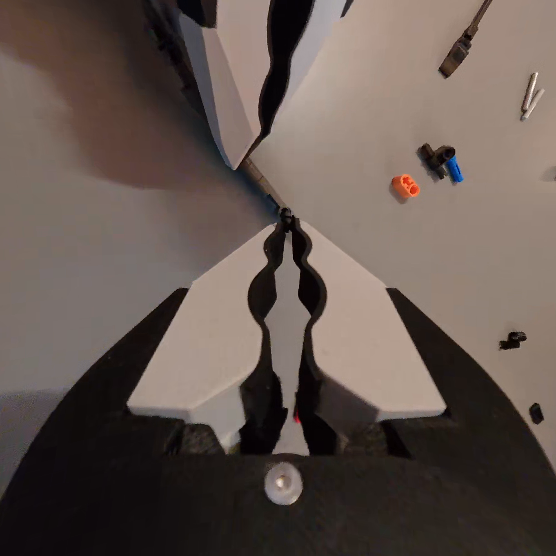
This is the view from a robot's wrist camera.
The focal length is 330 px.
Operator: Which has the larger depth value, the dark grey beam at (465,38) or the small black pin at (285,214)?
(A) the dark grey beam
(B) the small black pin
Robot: (A)
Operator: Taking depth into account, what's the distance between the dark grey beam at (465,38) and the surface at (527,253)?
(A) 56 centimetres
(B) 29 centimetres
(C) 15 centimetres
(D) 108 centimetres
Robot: (C)
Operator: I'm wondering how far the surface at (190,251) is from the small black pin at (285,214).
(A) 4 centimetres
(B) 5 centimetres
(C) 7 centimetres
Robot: (B)
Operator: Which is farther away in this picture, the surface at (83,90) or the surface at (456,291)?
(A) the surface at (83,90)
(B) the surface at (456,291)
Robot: (B)
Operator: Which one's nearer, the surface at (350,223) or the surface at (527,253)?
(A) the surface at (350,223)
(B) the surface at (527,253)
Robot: (A)
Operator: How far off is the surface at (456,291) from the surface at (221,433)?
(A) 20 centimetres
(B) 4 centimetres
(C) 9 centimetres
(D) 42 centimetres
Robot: (A)
